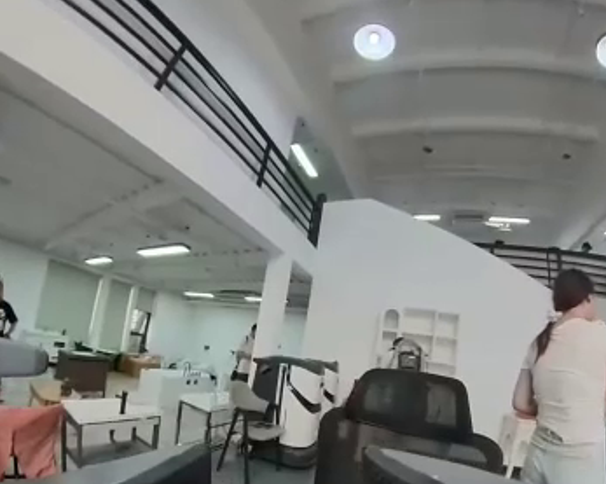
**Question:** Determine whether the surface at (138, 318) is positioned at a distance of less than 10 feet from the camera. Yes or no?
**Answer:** no

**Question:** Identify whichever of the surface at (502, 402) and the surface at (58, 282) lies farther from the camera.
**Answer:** surface at (58, 282)

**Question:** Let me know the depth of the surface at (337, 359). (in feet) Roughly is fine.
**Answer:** 11

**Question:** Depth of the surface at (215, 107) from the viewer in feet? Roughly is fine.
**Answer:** 9

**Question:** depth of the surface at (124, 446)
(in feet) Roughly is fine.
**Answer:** 5

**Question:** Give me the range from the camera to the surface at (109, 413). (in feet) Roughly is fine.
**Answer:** 4

